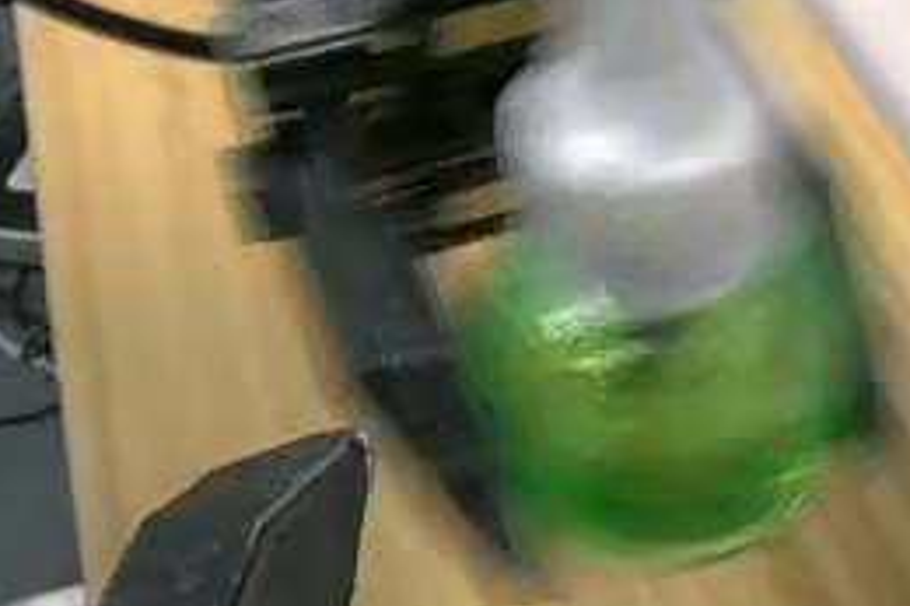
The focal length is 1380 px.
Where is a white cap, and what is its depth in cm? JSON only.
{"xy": [649, 148], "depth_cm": 14.1}
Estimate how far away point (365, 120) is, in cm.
20.5
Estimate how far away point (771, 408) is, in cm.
16.5
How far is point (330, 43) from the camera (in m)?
0.199
